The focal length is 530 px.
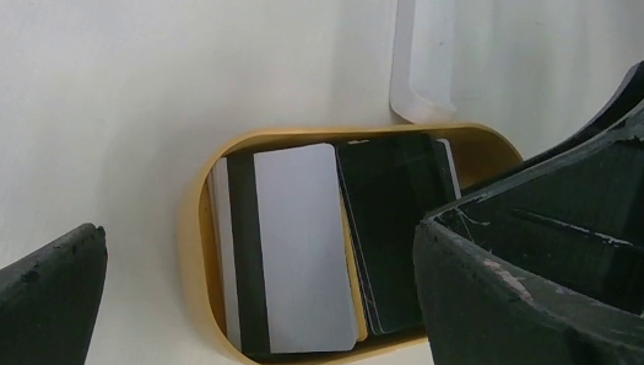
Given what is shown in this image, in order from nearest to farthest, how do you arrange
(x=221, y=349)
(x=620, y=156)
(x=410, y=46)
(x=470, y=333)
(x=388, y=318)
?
(x=470, y=333) < (x=620, y=156) < (x=221, y=349) < (x=388, y=318) < (x=410, y=46)

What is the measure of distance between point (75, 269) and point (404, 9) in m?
0.266

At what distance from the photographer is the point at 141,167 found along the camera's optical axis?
0.790ft

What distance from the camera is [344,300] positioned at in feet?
0.748

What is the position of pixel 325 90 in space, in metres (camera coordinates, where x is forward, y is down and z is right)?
(0.298, -0.052, 0.001)

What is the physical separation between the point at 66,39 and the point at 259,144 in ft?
0.343

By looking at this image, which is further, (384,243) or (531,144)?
(531,144)

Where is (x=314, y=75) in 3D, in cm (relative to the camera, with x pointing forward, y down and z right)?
(29.7, -6.0, -0.5)

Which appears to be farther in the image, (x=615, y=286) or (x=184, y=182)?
(x=184, y=182)

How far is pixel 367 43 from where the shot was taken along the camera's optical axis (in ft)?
1.047

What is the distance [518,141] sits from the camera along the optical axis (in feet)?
1.183

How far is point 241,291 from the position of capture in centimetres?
22.7

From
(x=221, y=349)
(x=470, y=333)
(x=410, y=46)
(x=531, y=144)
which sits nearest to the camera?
(x=470, y=333)

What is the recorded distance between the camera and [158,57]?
256mm

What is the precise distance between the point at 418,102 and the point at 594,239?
0.129 metres

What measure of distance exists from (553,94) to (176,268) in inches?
11.45

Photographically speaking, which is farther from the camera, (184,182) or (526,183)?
(184,182)

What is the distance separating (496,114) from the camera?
0.356 meters

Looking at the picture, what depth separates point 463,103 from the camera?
0.345m

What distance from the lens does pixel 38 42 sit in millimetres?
230

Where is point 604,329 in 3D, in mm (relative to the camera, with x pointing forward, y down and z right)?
(79, 21, 39)

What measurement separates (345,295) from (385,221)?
1.61 inches

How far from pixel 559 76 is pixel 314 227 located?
0.257 meters
